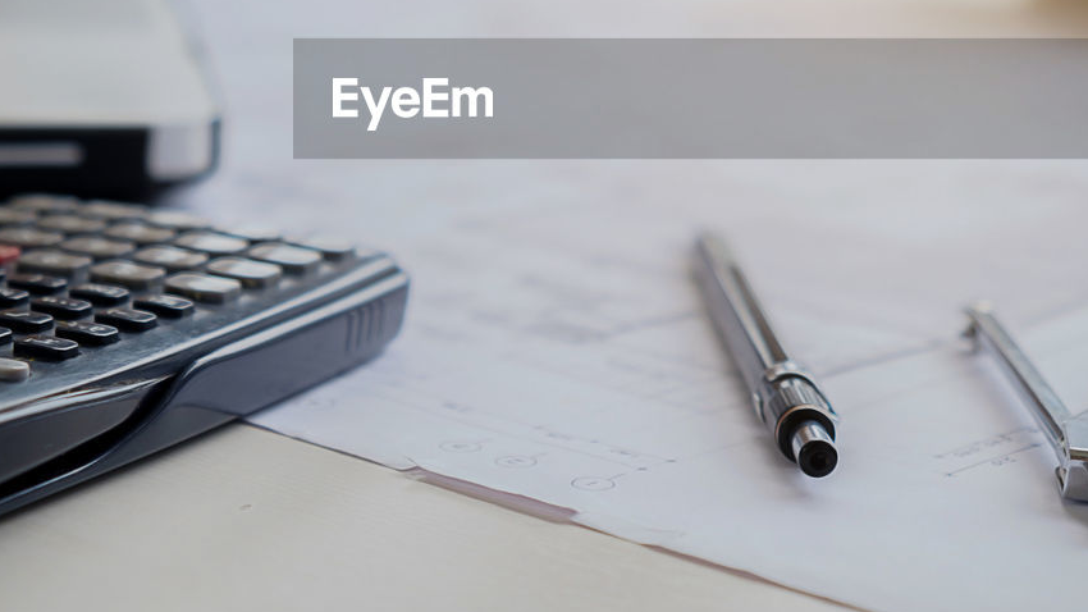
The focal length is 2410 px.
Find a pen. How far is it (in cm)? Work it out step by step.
Pixel: (766, 362)
Opposite edges: (698, 236), (827, 474)
Apparent size = √((827 - 698)² + (474 - 236)²) = 271 px
Real size ≈ 7.4 cm
Depth = focal length · real size / apparent size = 2410 · 7.4 / 271 = 65.8 cm
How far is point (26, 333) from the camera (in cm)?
62.2
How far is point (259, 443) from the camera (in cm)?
63.5
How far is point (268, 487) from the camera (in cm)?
60.9
